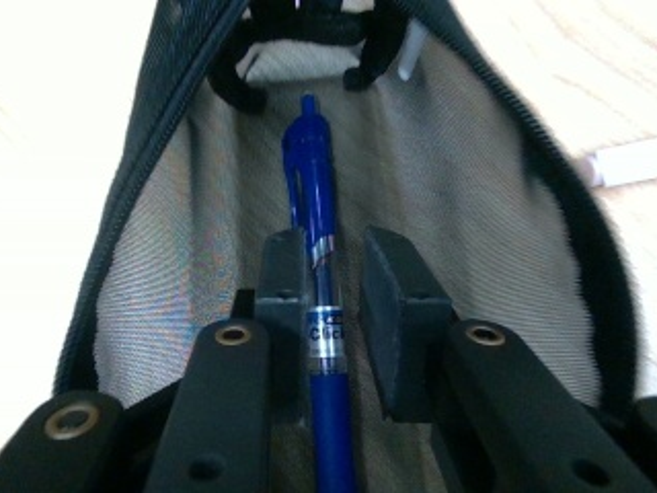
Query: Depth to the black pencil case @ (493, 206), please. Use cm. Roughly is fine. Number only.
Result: 16
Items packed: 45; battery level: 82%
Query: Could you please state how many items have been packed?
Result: A total of 45 items have been packed.
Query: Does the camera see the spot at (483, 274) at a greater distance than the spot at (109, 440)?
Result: Yes
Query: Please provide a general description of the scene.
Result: A robot gripper with two dark jaws is positioned over an open, dark-edged zippered case with a greyish lining. A blue click pen lies inside the case between the jaws. The case rests on a pale surface, and a whitish cylindrical object is partly visible at the right.
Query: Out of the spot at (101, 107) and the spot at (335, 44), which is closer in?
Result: spot at (335, 44)
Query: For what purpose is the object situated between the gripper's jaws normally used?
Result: It is normally used for writing.
